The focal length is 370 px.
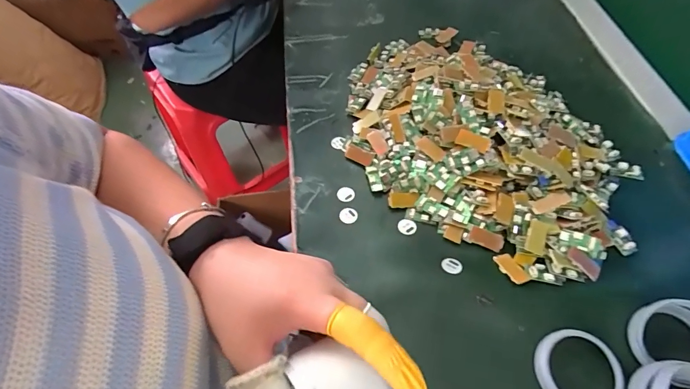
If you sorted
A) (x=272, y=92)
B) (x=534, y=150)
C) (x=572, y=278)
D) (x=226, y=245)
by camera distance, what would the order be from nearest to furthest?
(x=226, y=245) → (x=572, y=278) → (x=534, y=150) → (x=272, y=92)

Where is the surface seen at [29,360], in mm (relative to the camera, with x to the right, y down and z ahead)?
(-134, 70, 158)

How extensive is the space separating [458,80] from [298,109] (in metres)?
0.18

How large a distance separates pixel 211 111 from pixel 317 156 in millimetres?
540

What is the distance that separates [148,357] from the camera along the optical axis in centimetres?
19.0

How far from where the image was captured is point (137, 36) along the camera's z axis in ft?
2.49

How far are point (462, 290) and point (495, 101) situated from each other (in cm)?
19.1

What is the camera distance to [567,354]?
282mm

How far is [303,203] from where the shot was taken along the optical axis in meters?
0.38

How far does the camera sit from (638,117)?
0.44m

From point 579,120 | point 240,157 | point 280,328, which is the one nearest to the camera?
point 280,328

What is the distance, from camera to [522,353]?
0.29 metres

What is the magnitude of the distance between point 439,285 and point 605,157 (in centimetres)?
23.9

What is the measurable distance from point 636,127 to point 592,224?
0.18 meters

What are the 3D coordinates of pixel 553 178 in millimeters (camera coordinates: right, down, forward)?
(198, -15, 352)

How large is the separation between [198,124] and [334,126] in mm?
581

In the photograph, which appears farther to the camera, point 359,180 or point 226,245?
point 359,180

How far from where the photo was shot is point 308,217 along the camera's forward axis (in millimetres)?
365

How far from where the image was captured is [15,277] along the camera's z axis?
0.16 meters

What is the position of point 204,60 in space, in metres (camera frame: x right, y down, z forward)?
(-0.267, -0.255, 0.709)

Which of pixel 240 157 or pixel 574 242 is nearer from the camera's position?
pixel 574 242

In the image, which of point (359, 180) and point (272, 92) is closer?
point (359, 180)

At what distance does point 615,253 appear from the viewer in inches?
13.30
